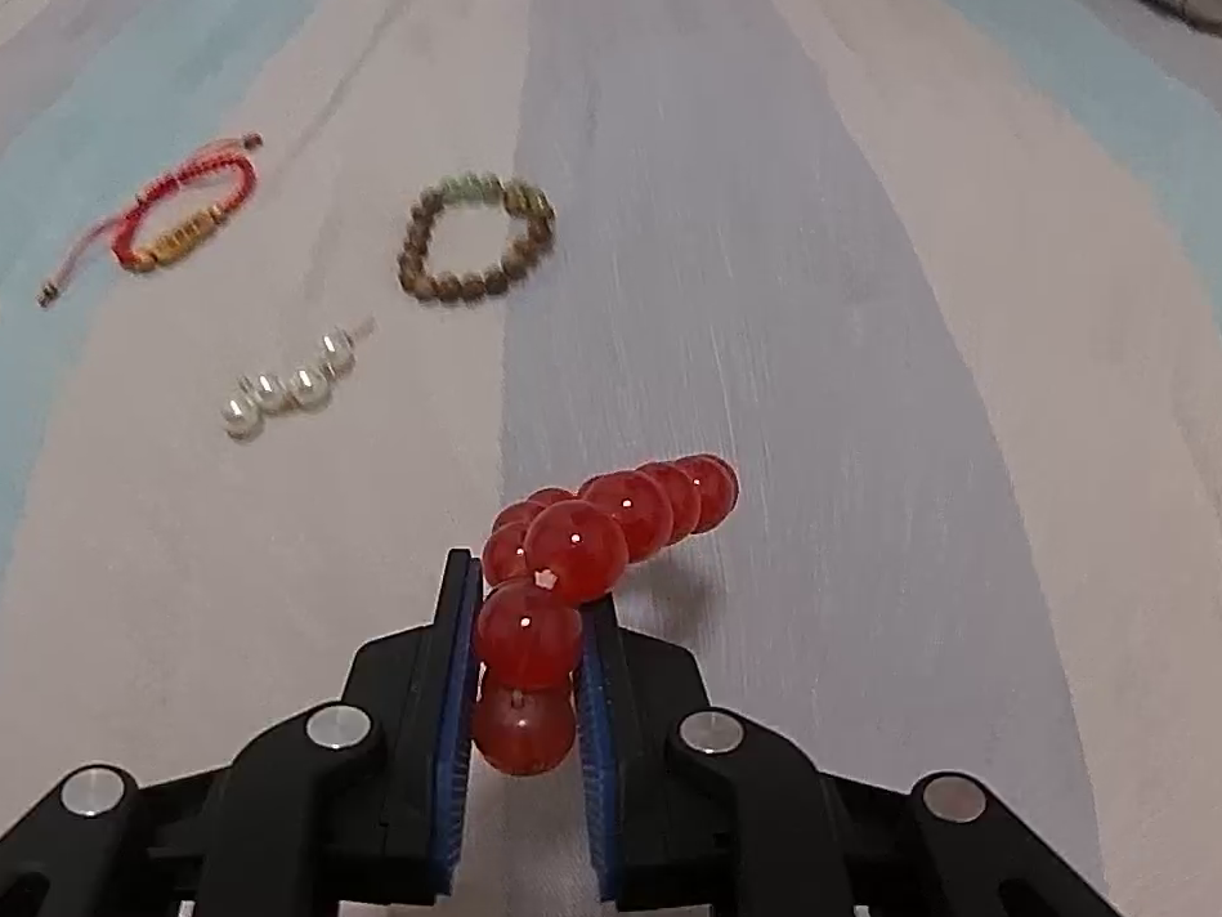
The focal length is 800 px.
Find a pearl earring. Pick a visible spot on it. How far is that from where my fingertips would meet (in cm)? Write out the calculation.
Where the fingertips would meet: pixel (539, 601), depth ≈ 12.9 cm
Pearl earring: pixel (300, 388), depth ≈ 22.8 cm
Ahead = object depth − fingertip depth = 22.8 − 12.9 = 9.9 cm
Right of the fingertips ≈ -7.0 cm
Down from the fingertips ≈ -3.5 cm
Total distance = √(ahead² + right² + down²) = √(9.9² + (-7.0)² + (-3.5)²) = 12.6 cm
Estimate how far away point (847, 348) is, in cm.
23.6
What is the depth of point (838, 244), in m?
0.268
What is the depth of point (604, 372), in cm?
23.3
